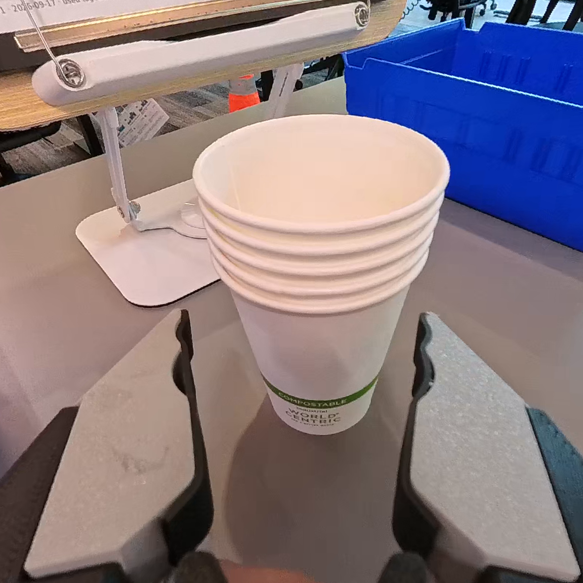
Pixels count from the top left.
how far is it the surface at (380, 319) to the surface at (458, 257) They're about 216 mm apart.
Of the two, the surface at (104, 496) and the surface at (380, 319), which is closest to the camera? It looks like the surface at (104, 496) is nearer.
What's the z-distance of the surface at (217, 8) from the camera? Estimated at 258 mm.
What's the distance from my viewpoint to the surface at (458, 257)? Maybe 336 mm.
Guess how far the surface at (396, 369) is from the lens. Roughly 250 mm from the viewpoint.
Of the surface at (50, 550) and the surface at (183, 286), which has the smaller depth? The surface at (50, 550) sits closer.
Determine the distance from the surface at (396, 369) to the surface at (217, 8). roughly 237 mm
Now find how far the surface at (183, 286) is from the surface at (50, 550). Looks like 271 mm.
